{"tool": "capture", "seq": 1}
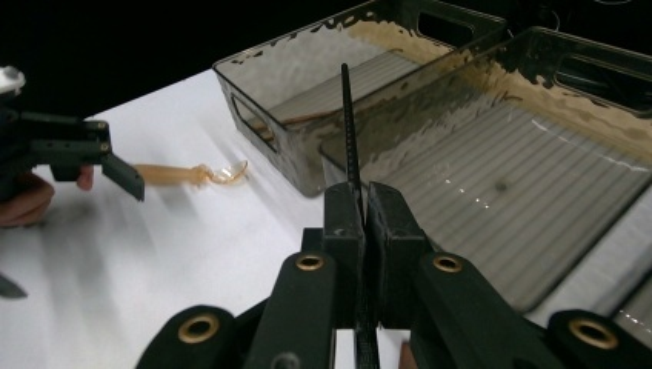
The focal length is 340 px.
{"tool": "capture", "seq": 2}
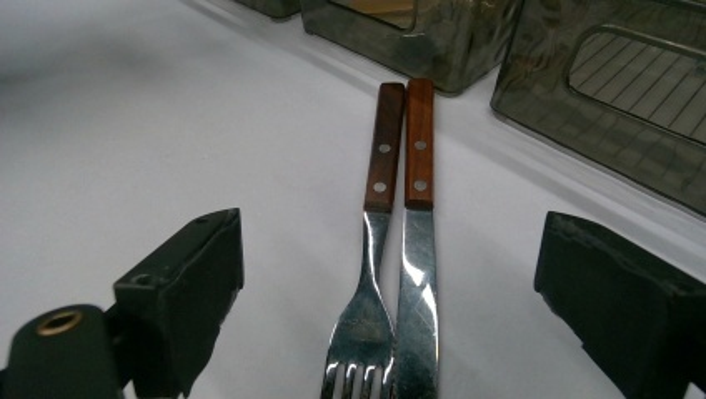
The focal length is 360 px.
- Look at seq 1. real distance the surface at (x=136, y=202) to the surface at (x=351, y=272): 31.1 centimeters
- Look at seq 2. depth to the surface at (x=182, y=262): 6.7 centimeters
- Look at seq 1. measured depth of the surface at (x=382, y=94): 27.3 centimeters
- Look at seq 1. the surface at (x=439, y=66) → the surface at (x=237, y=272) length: 24.7 centimeters
